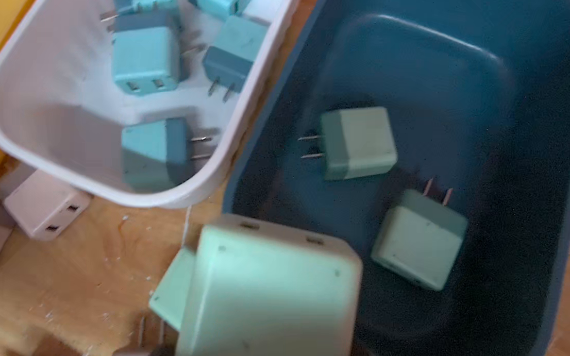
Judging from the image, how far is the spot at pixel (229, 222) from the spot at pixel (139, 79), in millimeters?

I'd say 172 mm.

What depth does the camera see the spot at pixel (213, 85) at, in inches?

It's 10.4 in away.

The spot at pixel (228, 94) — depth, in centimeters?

26.6 cm from the camera.

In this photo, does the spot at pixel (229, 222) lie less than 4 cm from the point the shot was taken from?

no

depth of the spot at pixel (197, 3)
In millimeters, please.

Around 287 mm.

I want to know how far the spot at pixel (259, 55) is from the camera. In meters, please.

The spot at pixel (259, 55) sits about 0.209 m away.

